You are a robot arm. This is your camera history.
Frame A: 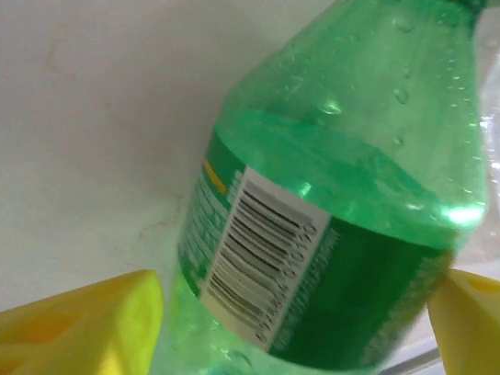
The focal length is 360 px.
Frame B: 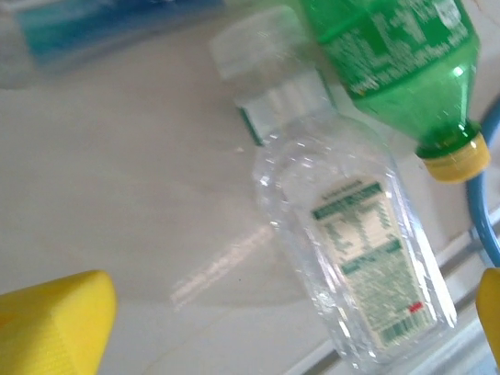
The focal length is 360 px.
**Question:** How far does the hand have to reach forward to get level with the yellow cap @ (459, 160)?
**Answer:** 0.080 meters

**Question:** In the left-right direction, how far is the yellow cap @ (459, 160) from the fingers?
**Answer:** 0.077 meters to the right

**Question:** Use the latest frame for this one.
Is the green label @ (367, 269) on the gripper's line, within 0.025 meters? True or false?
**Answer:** false

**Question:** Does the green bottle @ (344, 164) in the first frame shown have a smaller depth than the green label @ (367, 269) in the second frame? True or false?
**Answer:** true

